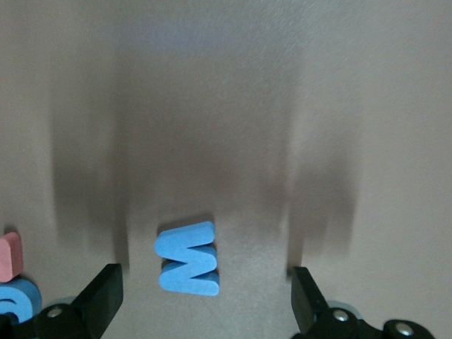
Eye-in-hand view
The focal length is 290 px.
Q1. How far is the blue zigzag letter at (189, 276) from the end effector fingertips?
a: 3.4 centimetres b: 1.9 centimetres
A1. b

